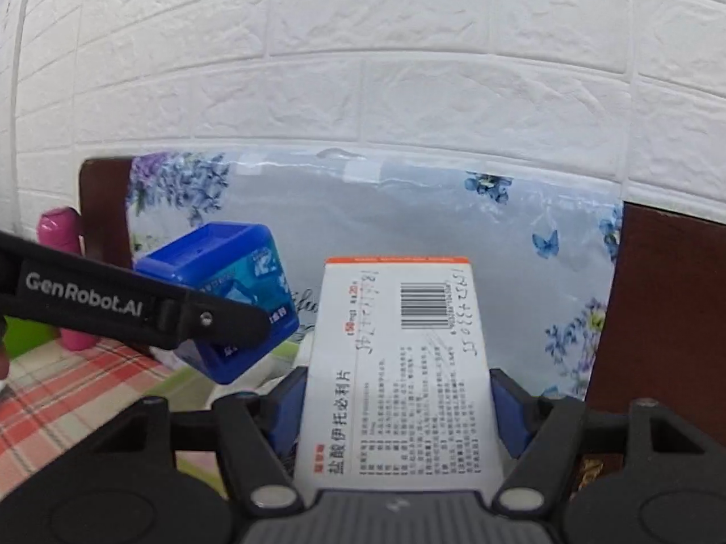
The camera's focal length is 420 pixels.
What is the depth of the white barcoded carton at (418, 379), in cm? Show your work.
Physical size ≈ 6.0 cm
Opposite edges: (307, 381), (488, 379)
Apparent size = √((488 - 307)² + (381 - 379)²) = 181 px
Distance from the camera = focal length · physical size / apparent size = 420 · 6.0 / 181 = 13.9 cm
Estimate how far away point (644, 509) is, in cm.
4.7
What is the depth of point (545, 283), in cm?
27.7
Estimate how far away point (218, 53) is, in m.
0.347
